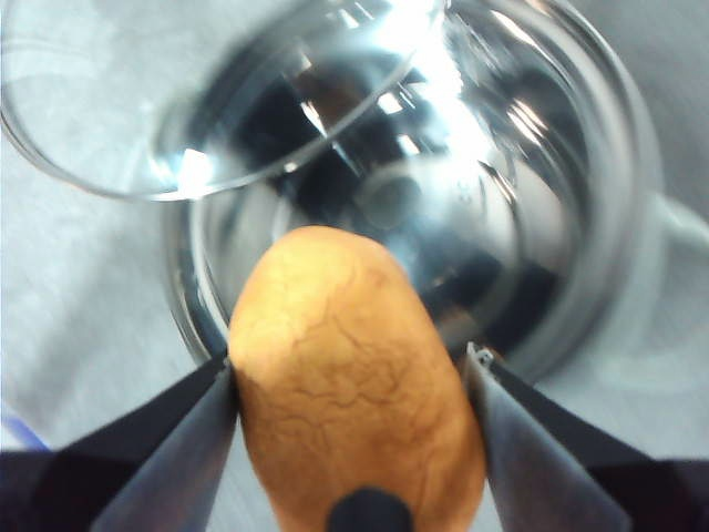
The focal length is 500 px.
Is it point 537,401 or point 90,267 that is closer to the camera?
point 537,401

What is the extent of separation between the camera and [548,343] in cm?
21.1

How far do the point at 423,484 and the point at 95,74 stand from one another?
0.57 metres

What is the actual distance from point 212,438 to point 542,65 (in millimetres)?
211

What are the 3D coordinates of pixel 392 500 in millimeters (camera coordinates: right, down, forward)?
(5, 43, 91)

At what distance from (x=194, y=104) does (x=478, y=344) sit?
8.36 inches

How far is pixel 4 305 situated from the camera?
0.49 meters

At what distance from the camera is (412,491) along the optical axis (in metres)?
0.09

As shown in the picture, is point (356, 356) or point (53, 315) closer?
point (356, 356)

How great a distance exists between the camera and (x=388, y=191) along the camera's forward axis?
35.0 cm

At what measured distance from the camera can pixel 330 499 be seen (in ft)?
0.31

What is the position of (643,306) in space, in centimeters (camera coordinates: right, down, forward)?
(17.3, 2.6, 31.0)

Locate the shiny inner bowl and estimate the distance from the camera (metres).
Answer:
(443, 221), 0.337 metres

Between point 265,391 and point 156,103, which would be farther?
point 156,103

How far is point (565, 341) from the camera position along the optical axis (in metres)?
0.20

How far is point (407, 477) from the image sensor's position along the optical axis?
3.74 inches

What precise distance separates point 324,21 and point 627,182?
7.64 inches

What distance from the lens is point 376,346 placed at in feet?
0.33
